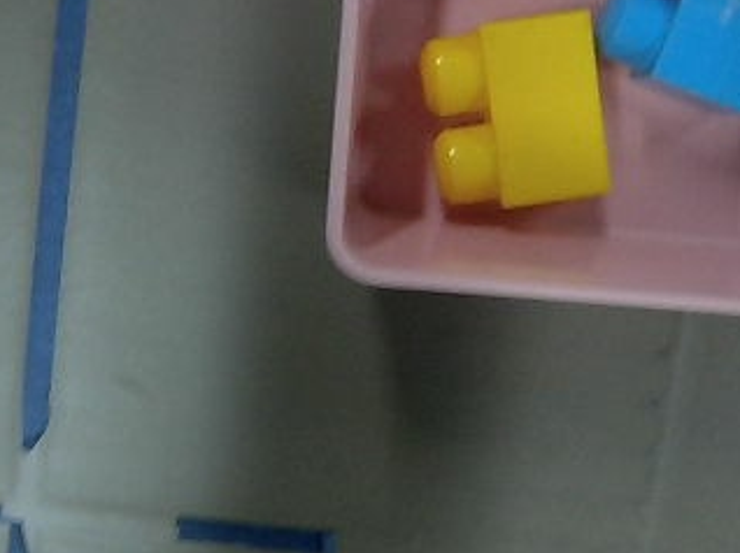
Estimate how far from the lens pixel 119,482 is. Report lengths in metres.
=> 0.427 m
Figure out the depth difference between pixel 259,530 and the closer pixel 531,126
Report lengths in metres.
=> 0.059 m
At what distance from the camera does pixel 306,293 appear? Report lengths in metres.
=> 0.409 m
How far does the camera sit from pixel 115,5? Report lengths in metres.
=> 0.383 m
